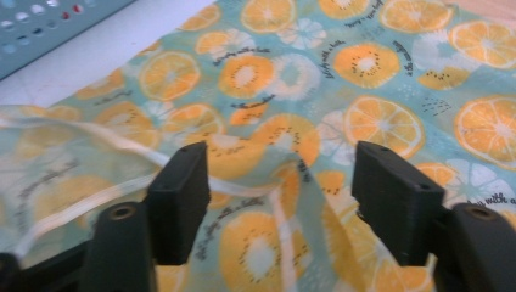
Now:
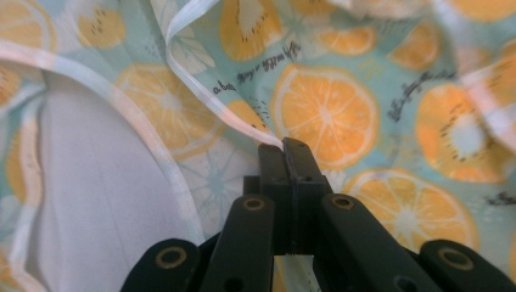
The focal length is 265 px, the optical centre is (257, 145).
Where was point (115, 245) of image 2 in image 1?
out of view
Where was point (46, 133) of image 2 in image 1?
out of view
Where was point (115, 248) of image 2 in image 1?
out of view
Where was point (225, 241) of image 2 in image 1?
on the gripper
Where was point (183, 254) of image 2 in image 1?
on the gripper
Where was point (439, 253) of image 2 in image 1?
on the gripper
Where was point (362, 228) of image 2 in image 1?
on the gripper
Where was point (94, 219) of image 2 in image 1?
out of view
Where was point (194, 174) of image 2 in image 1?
out of view
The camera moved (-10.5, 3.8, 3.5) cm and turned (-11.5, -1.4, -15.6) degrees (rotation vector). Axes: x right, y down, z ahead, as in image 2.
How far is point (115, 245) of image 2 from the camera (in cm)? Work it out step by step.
Same point in image 1: out of view, so can't triangulate
Depth: about 11.2 cm
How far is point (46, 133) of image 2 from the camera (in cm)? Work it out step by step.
Same point in image 1: out of view, so can't triangulate
Depth: about 13.2 cm
